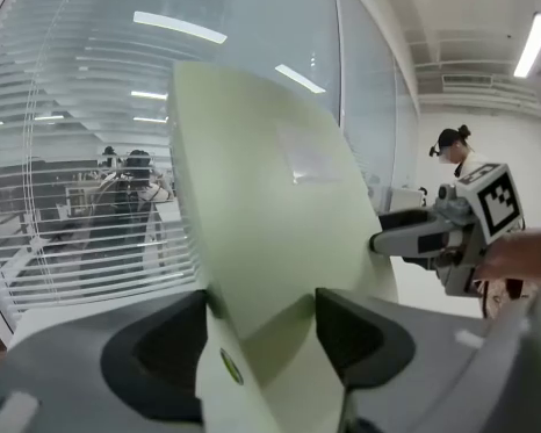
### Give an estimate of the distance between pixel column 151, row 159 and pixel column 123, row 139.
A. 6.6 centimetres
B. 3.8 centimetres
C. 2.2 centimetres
A.

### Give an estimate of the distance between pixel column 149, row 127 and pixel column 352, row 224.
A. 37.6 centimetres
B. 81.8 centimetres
A.

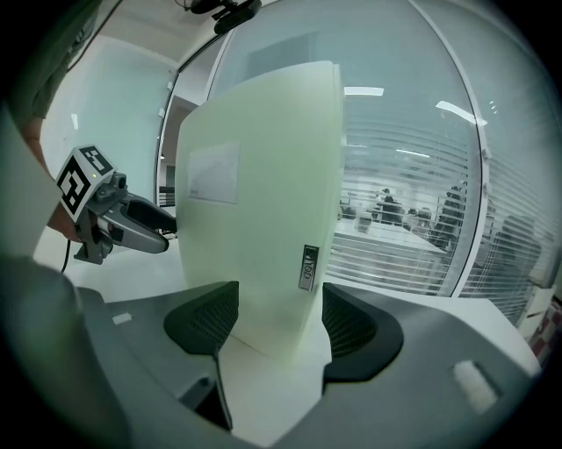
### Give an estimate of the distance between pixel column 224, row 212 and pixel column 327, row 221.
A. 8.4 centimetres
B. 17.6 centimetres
A.

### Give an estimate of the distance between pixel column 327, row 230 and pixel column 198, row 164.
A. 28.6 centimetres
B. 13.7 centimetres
B.

